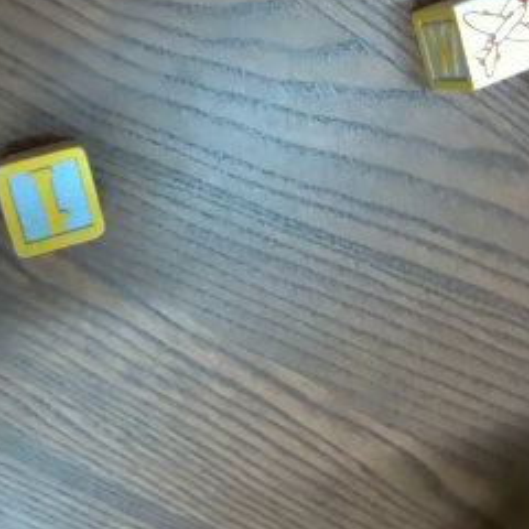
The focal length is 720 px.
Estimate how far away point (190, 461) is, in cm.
28.4
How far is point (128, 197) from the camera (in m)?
0.260
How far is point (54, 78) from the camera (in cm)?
24.9
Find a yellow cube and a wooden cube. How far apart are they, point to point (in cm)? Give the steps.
Yellow cube: pixel (42, 179), depth ≈ 22.4 cm
Wooden cube: pixel (479, 31), depth ≈ 23.7 cm
Difference across the image ≈ 15.1 cm
Depth difference = 23.7 - 22.4 = 1.3 cm
Straight-line distance = sqrt(difference across the image^2 + depth difference^2) = sqrt(15.1^2 + 1.3^2) = 15.2 cm
